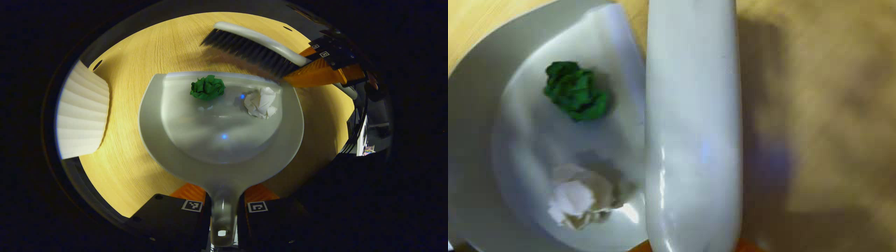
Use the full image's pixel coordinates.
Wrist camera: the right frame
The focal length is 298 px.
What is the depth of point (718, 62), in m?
0.11
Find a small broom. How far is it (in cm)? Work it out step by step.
Location: (692, 115)
Edges: (646, 198), (741, 198)
Span in the image = 741 - 646 = 95 px
True span ≈ 3.6 cm
Distance from the camera = focal length · true span / span in the image = 298 · 3.6 / 95 = 11.3 cm
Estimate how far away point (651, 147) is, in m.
0.11
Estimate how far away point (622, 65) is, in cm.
21.9
